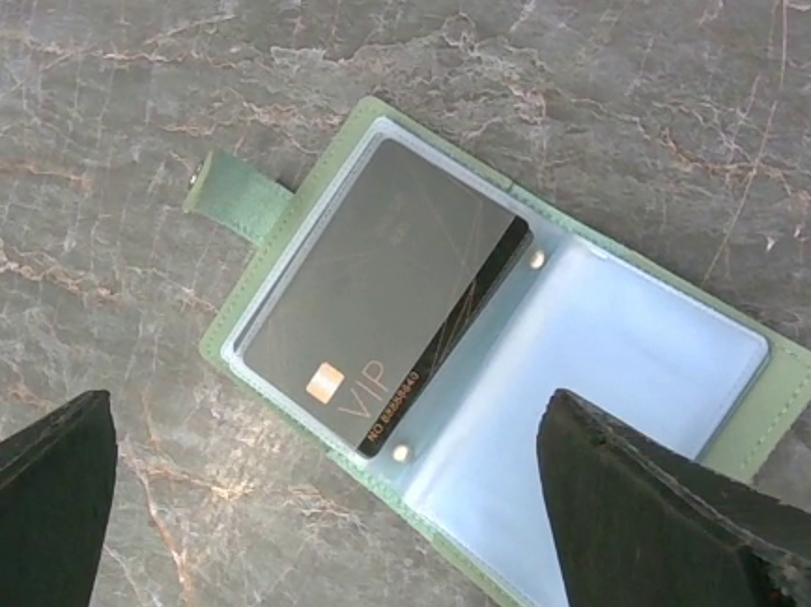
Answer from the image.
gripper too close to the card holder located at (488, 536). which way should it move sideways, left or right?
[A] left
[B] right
A
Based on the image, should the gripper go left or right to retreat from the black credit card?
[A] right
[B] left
B
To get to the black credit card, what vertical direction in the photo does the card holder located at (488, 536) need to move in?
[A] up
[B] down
A
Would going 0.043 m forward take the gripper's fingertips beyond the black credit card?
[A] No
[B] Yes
A
